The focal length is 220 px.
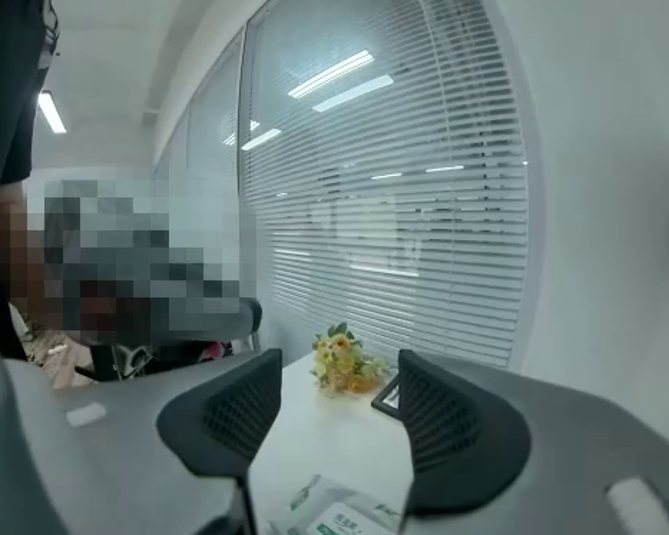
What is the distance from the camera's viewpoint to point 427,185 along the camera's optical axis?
0.468m

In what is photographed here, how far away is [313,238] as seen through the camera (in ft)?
2.448

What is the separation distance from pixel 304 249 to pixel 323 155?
33.8cm

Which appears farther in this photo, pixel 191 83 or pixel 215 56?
pixel 191 83

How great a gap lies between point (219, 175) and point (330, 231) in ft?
3.036

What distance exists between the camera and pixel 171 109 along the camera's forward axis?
1998mm

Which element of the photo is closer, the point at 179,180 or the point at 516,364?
the point at 516,364

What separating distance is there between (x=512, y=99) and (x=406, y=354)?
548mm

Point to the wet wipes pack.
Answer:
(341, 534)

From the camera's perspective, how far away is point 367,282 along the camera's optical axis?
25.08 inches

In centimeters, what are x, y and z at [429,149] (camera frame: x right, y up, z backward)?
(22.6, 27.6, -44.3)

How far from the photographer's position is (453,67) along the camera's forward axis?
34.6 centimetres

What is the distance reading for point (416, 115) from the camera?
437 millimetres

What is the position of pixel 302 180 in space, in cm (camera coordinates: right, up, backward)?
(-11.3, 30.5, -72.4)

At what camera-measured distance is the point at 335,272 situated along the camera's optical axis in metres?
0.709

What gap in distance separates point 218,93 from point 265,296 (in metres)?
1.351

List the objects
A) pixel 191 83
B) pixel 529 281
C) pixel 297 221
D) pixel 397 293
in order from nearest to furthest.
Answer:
pixel 529 281
pixel 397 293
pixel 297 221
pixel 191 83

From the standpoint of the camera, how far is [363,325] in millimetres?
679
